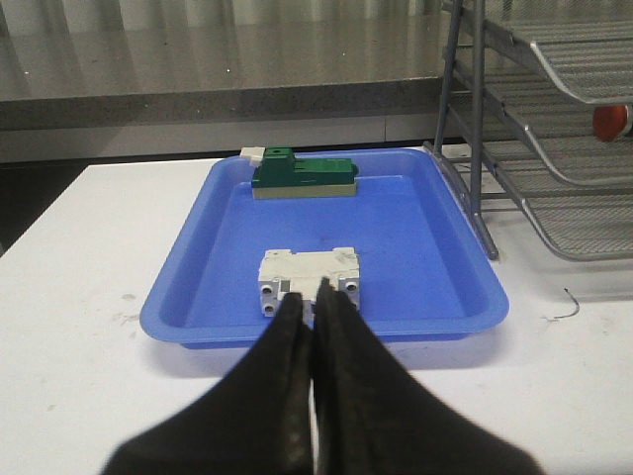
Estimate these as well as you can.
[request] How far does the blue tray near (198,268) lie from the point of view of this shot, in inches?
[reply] 16.8 in.
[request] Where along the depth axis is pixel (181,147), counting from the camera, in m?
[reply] 0.680 m.
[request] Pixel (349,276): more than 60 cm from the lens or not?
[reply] No.
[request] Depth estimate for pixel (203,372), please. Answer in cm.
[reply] 33.4 cm.
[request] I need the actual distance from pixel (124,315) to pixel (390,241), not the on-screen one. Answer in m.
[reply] 0.242 m.
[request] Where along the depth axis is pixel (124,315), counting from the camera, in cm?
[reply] 39.1 cm.
